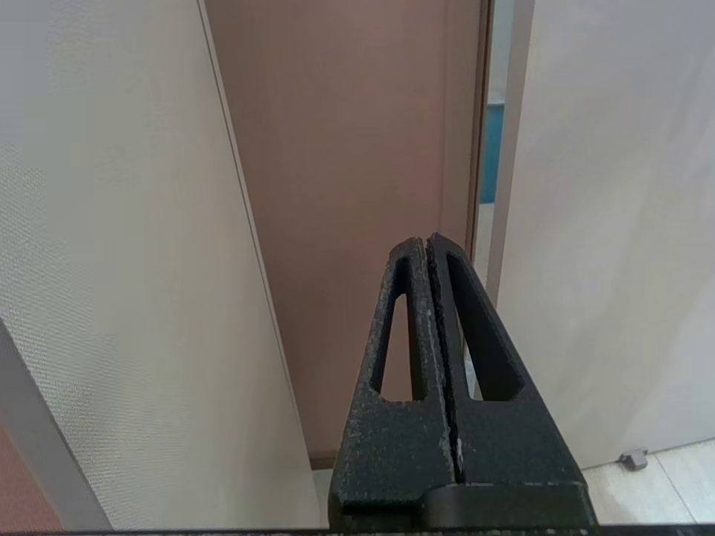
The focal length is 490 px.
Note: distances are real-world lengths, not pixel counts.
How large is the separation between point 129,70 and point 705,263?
29.31 inches

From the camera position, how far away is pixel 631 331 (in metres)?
0.723

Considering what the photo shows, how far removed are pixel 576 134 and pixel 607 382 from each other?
44.7 cm

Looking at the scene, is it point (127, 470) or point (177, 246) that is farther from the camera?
point (177, 246)

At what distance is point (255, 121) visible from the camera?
63.1cm

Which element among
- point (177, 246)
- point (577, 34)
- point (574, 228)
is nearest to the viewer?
point (177, 246)

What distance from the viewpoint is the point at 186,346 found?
1.118 ft

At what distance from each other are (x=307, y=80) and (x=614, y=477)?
88.3 cm

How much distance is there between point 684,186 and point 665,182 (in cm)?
3.0

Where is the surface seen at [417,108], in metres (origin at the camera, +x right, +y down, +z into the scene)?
(0.080, -0.211, 0.640)

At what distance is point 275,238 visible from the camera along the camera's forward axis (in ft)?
2.376

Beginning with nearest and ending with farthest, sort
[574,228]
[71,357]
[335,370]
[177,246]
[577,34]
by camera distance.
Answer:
[71,357] < [177,246] < [577,34] < [574,228] < [335,370]

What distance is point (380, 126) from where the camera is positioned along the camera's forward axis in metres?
0.649

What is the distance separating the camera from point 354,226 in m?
0.725

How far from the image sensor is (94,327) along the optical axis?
0.229 metres

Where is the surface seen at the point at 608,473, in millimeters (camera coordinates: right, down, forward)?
(480, 392, 891)

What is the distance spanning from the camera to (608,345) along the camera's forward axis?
73.4 cm

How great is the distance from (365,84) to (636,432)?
0.775 metres

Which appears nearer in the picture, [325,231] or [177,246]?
[177,246]

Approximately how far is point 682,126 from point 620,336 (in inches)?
12.91

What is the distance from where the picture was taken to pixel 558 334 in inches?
27.82

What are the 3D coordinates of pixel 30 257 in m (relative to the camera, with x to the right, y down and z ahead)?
(-0.123, -0.004, 0.189)
